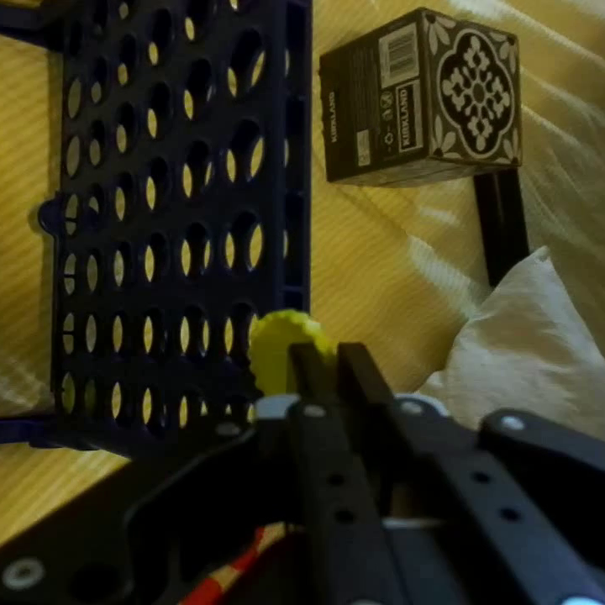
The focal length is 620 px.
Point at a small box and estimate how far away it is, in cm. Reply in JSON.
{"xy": [422, 81], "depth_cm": 47.3}
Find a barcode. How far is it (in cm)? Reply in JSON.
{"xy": [399, 53], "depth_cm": 48.5}
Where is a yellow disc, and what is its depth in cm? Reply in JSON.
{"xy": [287, 328], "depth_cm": 17.3}
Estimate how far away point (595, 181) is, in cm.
83.4
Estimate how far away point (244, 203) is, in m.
0.23
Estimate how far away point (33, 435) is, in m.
0.38
